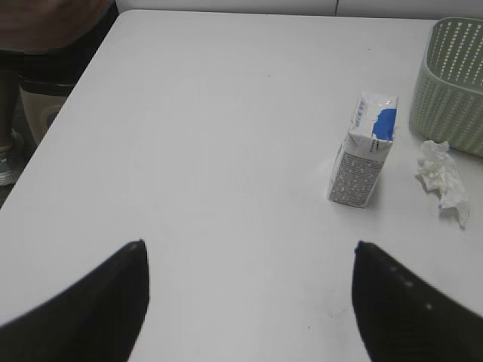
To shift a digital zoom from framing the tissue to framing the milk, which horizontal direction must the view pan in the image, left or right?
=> left
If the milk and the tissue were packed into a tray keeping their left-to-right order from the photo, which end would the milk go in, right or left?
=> left
